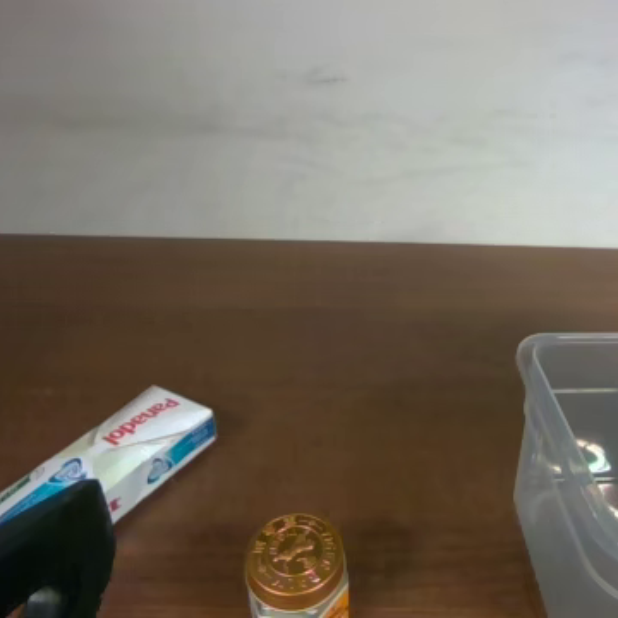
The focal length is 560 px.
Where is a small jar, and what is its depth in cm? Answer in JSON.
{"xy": [294, 565], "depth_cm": 22.0}
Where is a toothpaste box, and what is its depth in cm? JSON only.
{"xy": [153, 436], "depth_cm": 31.1}
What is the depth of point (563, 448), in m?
0.226
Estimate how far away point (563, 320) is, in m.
0.507
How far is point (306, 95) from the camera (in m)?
0.571
